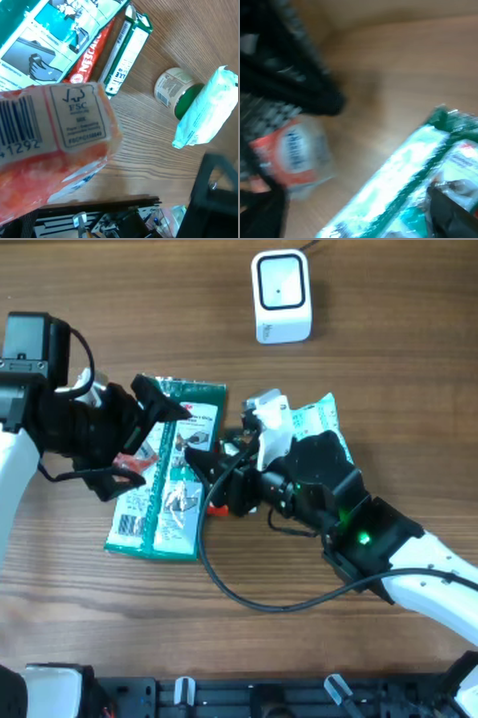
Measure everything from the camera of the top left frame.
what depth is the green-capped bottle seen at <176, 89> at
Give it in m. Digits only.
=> 0.307
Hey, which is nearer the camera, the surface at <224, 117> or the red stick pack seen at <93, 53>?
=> red stick pack seen at <93, 53>
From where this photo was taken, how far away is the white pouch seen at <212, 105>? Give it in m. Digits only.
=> 0.260
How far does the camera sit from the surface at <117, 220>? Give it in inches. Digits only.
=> 20.3
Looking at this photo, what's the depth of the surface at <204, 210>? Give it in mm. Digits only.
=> 186
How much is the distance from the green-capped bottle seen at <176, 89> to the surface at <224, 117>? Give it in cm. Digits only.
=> 7.9
